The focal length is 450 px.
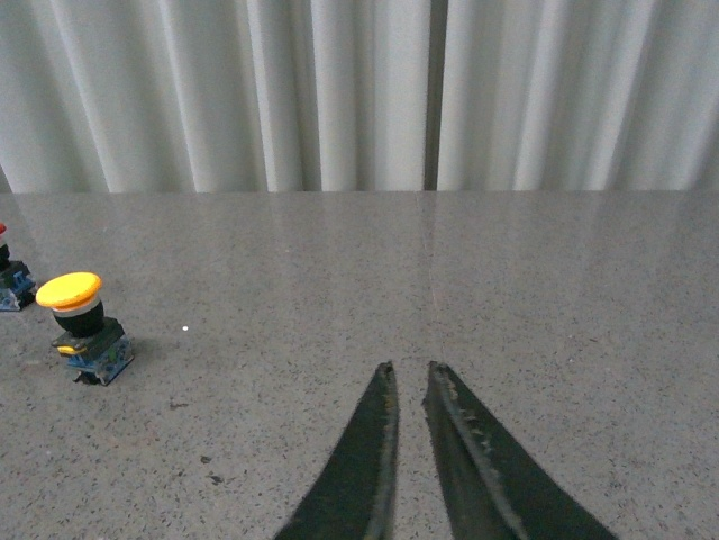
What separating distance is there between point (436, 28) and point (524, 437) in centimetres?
54.5

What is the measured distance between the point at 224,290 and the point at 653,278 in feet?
1.439

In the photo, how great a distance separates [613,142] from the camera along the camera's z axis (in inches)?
25.85

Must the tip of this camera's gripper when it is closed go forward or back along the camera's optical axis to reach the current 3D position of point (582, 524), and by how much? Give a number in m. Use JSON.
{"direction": "back", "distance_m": 0.044}

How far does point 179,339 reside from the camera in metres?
0.377

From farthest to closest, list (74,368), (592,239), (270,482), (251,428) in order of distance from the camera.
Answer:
(592,239)
(74,368)
(251,428)
(270,482)

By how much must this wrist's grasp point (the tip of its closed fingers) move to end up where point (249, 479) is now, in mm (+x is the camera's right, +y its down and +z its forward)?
(-72, 98, 161)

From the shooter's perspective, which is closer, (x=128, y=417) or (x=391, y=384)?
(x=391, y=384)

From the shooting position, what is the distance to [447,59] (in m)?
0.609

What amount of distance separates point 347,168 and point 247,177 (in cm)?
17.6

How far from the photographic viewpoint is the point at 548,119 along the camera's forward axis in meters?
0.647

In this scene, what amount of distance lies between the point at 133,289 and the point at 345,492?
0.446 meters

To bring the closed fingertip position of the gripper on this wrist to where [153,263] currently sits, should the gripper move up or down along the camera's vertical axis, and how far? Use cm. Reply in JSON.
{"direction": "up", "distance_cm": 3.5}

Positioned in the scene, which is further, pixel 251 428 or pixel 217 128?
pixel 217 128

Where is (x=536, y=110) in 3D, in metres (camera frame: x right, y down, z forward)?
(0.254, -0.237, 0.639)

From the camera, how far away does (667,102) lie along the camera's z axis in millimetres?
650

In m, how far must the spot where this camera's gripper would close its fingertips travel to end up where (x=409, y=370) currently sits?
0.248

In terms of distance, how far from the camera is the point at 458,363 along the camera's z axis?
34.7 cm

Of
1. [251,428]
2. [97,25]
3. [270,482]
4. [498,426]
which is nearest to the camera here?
[498,426]

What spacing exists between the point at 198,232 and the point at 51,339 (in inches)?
8.93

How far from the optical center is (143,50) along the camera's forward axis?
0.651 meters

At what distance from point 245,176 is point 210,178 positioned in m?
0.059

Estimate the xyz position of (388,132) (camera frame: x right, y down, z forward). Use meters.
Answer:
(0.043, -0.217, 0.678)

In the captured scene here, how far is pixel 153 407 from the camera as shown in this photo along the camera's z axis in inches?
12.25

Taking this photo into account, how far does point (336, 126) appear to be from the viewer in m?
0.666

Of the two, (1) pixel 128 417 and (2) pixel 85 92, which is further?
(2) pixel 85 92

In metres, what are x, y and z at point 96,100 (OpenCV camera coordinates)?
(-0.386, -0.255, 0.648)
